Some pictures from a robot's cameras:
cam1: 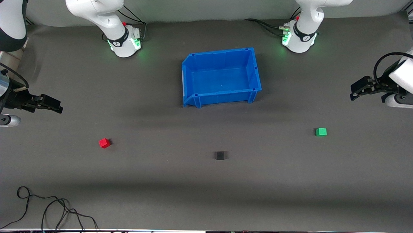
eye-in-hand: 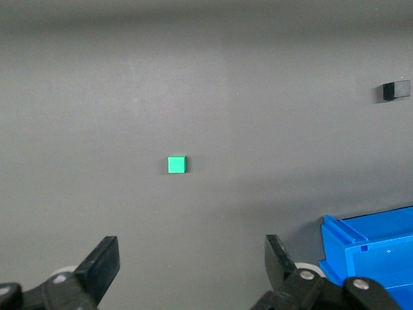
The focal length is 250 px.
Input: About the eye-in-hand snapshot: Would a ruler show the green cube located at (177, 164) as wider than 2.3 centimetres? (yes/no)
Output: yes
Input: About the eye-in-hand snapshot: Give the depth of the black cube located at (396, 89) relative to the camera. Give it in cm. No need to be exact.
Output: 56 centimetres
